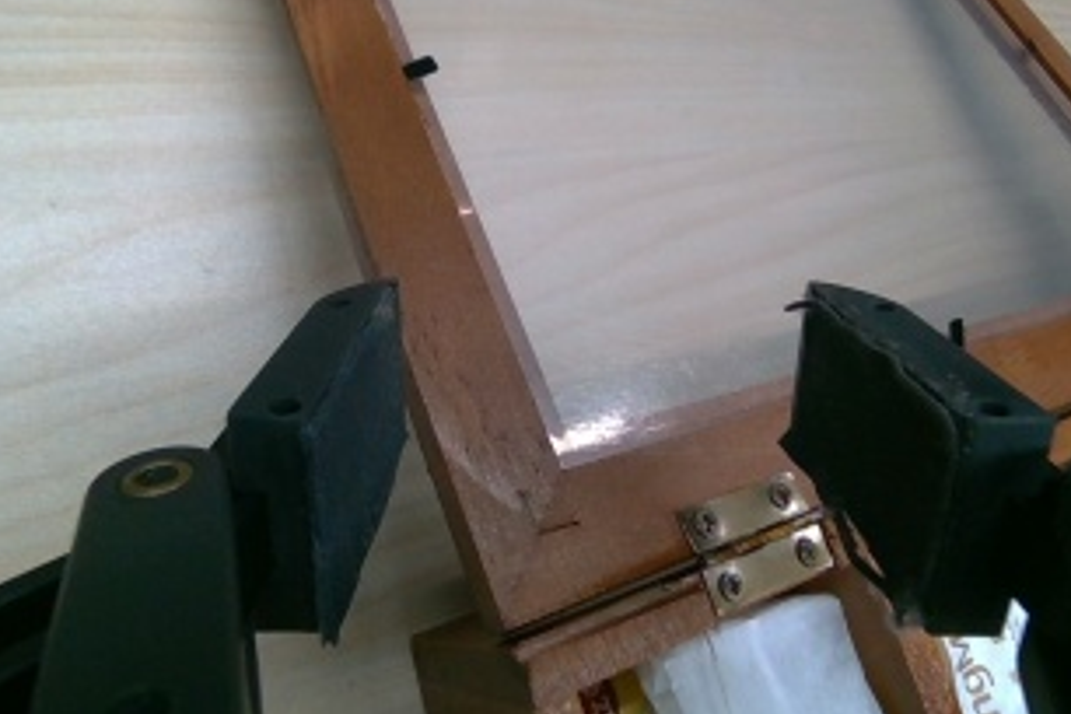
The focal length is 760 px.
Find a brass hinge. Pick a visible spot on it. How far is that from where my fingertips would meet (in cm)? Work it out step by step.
Where the fingertips would meet: pixel (603, 352), depth ≈ 11.4 cm
Brass hinge: pixel (754, 530), depth ≈ 11.6 cm
Forward = object depth − fingertip depth = 11.6 − 11.4 = 0.2 cm
Right of the fingertips ≈ 2.3 cm
Down from the fingertips ≈ 2.8 cm
Straight-line distance = √(forward² + right² + down²) = √(0.2² + 2.3² + 2.8²) = 3.6 cm
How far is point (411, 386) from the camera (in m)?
0.11
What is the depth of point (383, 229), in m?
0.12
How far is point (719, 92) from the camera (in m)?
0.22
